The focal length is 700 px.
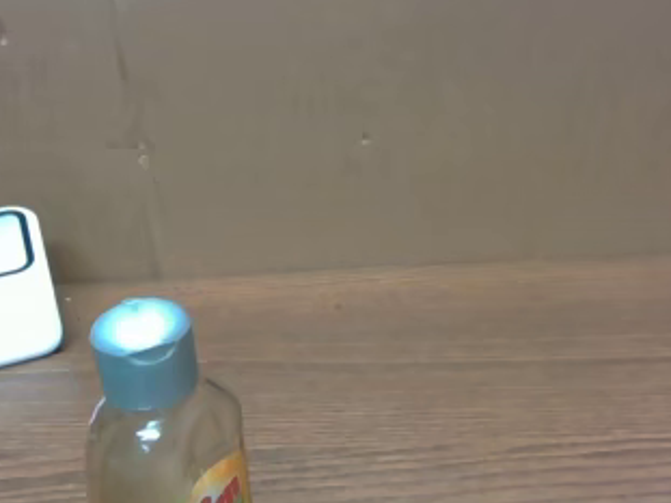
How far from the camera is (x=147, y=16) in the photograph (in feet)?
1.843

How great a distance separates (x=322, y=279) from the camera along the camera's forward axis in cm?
62.7

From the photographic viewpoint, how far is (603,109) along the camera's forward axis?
58.9 centimetres

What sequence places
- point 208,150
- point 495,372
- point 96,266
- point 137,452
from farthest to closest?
1. point 96,266
2. point 208,150
3. point 495,372
4. point 137,452

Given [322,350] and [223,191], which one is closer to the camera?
[322,350]

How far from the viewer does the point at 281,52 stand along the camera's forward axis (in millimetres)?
573

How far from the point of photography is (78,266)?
2.131 feet

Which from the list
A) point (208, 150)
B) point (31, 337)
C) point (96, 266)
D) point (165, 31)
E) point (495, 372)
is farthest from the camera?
point (96, 266)

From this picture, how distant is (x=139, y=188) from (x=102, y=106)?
0.252ft

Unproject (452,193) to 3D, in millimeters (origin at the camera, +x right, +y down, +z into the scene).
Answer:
(98, -49, 618)

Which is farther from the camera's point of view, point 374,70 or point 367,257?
point 367,257

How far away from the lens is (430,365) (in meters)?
0.481

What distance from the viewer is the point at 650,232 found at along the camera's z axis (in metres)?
0.630

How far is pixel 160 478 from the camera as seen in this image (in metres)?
0.208

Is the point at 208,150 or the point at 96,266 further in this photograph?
the point at 96,266

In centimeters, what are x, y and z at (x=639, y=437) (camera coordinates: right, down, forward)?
(17.0, 10.5, 40.3)

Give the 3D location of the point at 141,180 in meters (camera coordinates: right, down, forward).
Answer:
(-0.174, -0.063, 0.616)

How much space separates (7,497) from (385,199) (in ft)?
1.257

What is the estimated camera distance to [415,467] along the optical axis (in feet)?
1.263

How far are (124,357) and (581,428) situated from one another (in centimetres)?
30.2

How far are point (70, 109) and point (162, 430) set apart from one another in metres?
0.457

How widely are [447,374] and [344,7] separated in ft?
0.962

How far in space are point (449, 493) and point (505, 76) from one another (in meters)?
0.348
